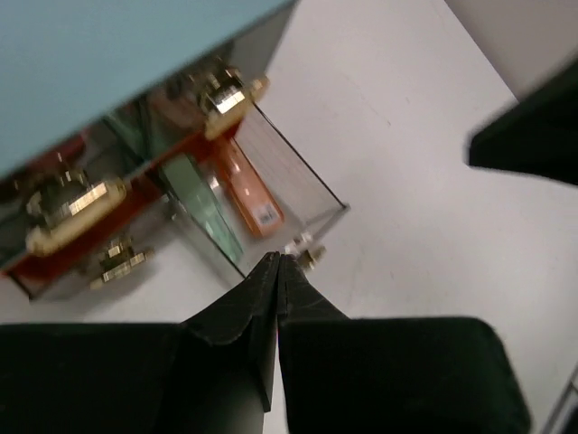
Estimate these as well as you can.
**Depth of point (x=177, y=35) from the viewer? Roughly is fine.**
13 centimetres.

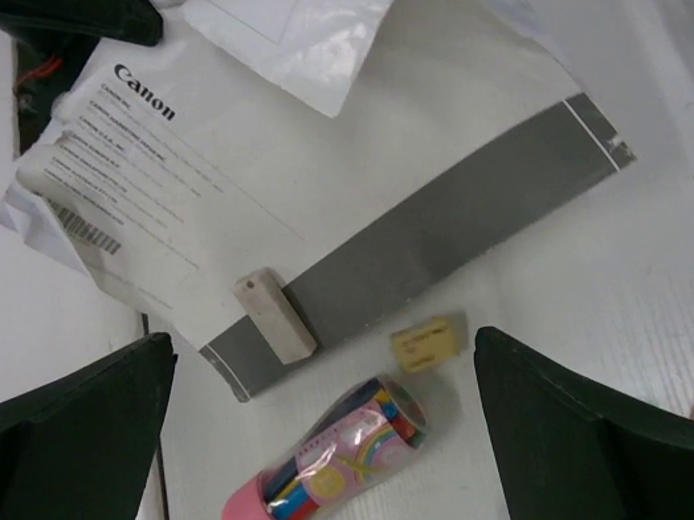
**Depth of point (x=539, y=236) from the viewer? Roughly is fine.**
29 centimetres.

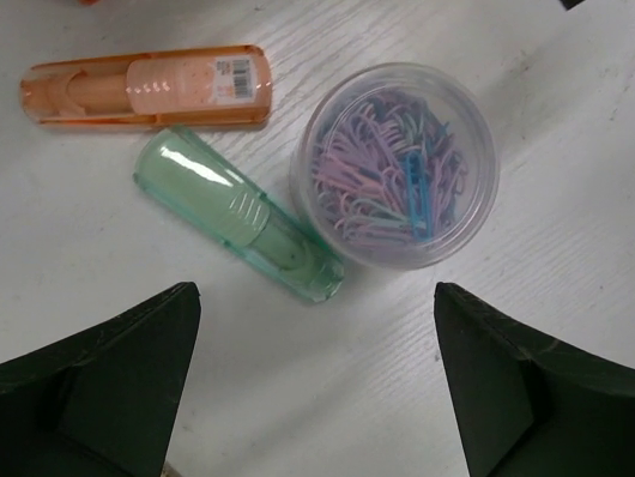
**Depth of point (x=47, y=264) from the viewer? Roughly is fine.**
17 centimetres.

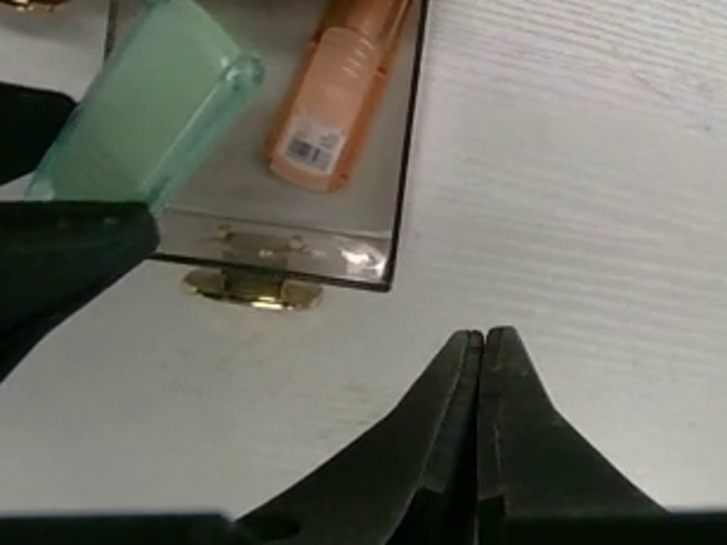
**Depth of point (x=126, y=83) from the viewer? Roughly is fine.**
19 centimetres.

